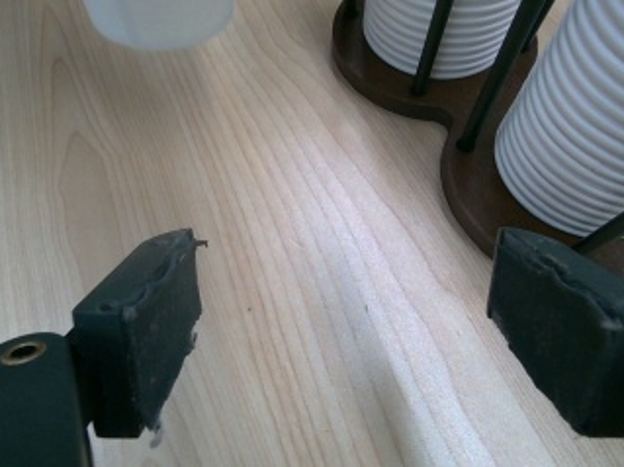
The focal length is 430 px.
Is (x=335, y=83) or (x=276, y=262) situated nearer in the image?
(x=276, y=262)

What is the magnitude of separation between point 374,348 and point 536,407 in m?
0.061

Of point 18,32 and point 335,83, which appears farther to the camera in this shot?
point 18,32

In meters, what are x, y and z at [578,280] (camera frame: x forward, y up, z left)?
(0.073, -0.008, -0.046)

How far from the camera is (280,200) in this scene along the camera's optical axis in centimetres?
19.4

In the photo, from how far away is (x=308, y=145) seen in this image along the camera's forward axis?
20.7 centimetres

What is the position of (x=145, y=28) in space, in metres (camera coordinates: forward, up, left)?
(0.154, 0.075, 0.061)

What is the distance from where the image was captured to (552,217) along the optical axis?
0.168 meters

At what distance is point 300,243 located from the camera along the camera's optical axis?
0.184 meters

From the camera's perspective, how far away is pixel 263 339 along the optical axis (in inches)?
6.52

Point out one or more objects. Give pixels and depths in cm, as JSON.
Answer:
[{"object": "cup holder", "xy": [486, 206], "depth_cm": 17.8}]

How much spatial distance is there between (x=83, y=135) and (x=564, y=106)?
0.697 feet

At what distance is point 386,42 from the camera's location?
0.205 meters

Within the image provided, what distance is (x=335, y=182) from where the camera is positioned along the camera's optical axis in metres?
0.197

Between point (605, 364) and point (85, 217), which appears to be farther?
point (85, 217)

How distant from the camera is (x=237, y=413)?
15.4 centimetres

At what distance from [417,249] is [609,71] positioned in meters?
0.090

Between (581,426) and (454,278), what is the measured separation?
0.106 metres
